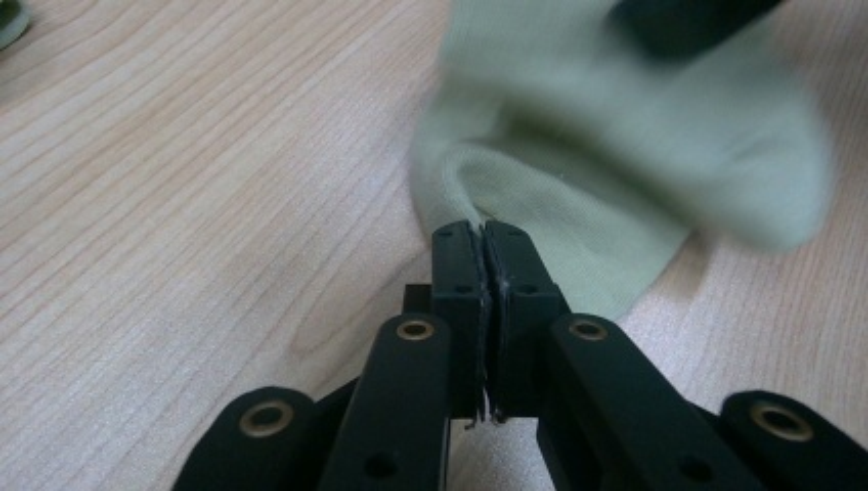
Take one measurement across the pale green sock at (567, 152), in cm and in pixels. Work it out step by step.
True size ≈ 11.4 cm
Edges: (418, 130), (827, 192)
Size in pixels = sqrt((827 - 418)^2 + (192 - 130)^2) = 414 px
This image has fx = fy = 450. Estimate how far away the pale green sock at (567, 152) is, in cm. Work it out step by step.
Distance from the camera = focal length * true size / size in pixels = 450 * 11.4 / 414 = 12.4 cm
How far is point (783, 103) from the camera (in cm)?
13.7
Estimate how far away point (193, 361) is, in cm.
10.0
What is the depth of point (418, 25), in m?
0.154
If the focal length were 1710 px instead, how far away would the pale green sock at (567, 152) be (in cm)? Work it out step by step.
Distance from the camera = focal length * true size / size in pixels = 1710 * 11.4 / 414 = 47.1 cm
